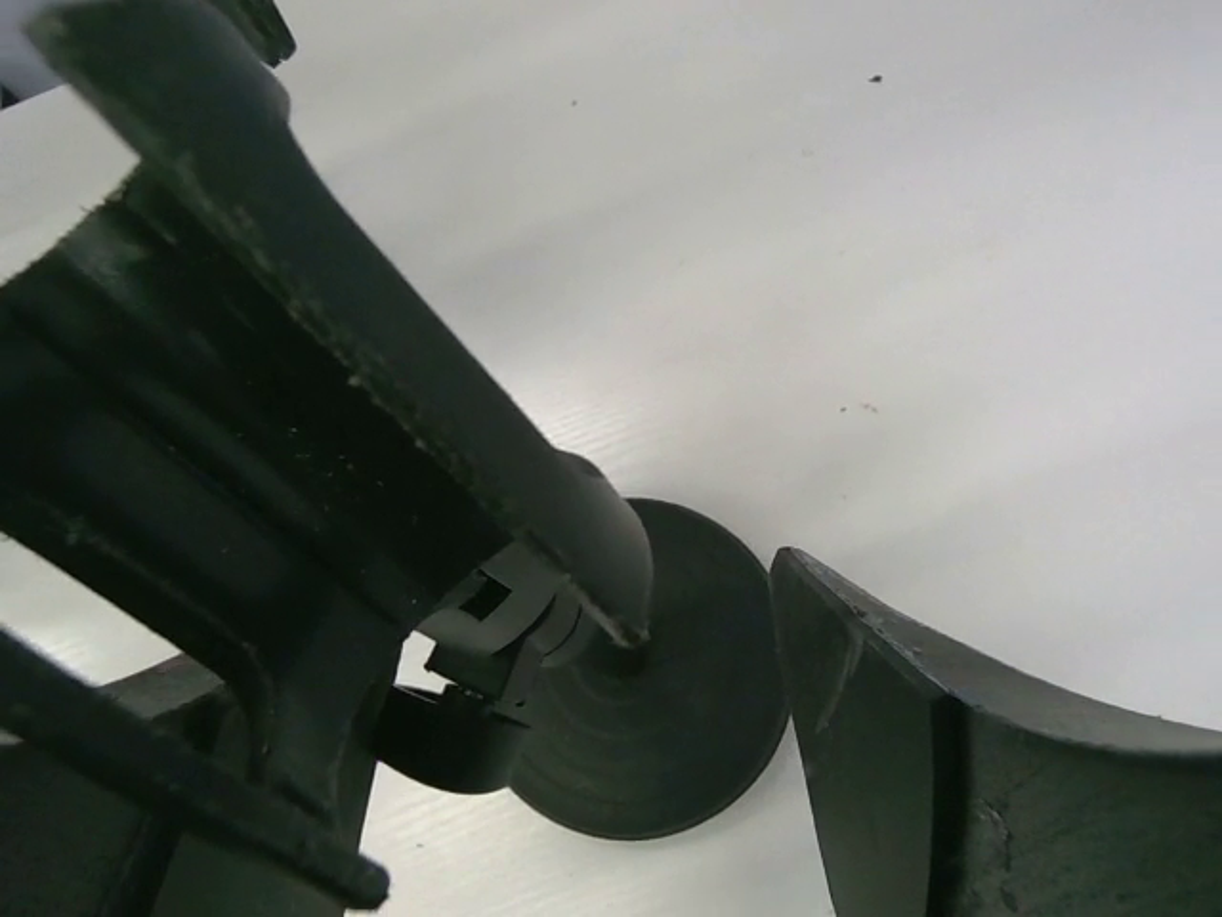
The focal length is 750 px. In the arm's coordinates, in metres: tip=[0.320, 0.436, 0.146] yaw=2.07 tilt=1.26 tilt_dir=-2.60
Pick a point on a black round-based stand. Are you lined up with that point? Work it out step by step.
Black round-based stand: pixel (655, 734)
Spot straight below the gripper: (646, 647)
Error right in the picture ≈ 0.003 m
Error up in the picture ≈ -0.028 m
Picture right, in the arm's axes = (cos(yaw), sin(yaw)) = (cos(2.07), sin(2.07)) = (-0.479, 0.878)
Picture up, in the arm's axes = (-sin(yaw), cos(yaw)) = (-0.878, -0.479)
Move = error right × picture right + error up × picture up = 0.003 × (-0.479, 0.878) + (-0.028) × (-0.878, -0.479) = (0.023, 0.016) m
Goal = tip + move = (0.320, 0.436) + (0.023, 0.016) = (0.343, 0.452) m
Distance to move = √(0.023² + 0.016²) = 0.028 m
Lined up (within 0.02 m)? 0.028 ≥ 0.02, so no
